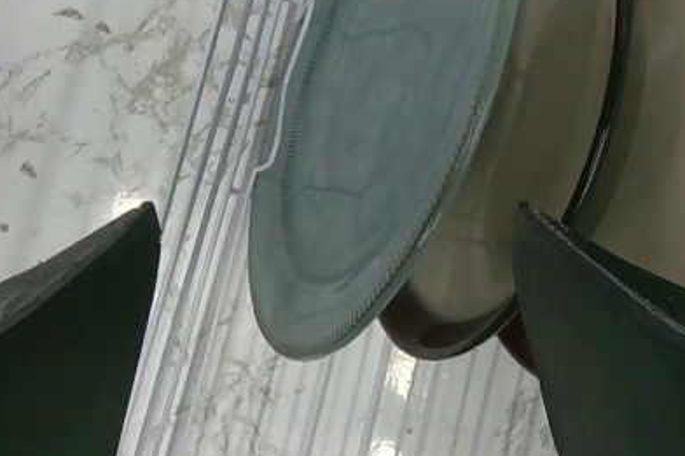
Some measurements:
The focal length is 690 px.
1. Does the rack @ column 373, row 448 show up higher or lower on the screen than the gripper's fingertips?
lower
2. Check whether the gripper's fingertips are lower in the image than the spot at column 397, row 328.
no
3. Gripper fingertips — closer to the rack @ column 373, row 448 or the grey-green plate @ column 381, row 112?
the grey-green plate
